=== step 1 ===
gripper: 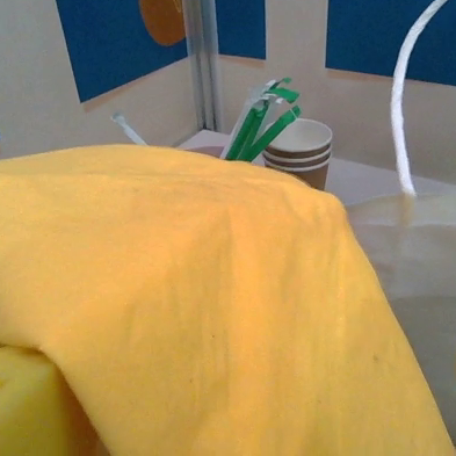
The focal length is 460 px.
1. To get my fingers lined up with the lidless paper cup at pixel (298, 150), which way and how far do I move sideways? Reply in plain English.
In the left-right direction, the lidless paper cup at pixel (298, 150) is displaced from the claw by 2.2cm to the right.
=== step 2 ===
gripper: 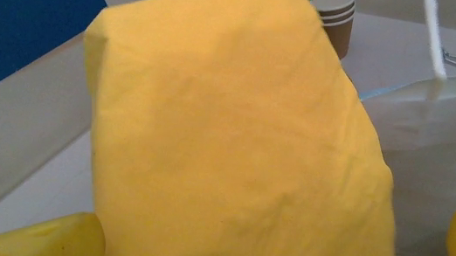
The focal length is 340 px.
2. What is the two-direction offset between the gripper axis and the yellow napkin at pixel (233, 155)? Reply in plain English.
The lateral and vertical move bringing the gripper in line with the yellow napkin at pixel (233, 155) is 1.3cm to the left and 0.9cm up.
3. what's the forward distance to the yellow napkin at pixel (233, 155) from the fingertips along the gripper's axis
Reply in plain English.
Depth-wise, along the approach, the yellow napkin at pixel (233, 155) lies in front of the fingers by 2.3cm.
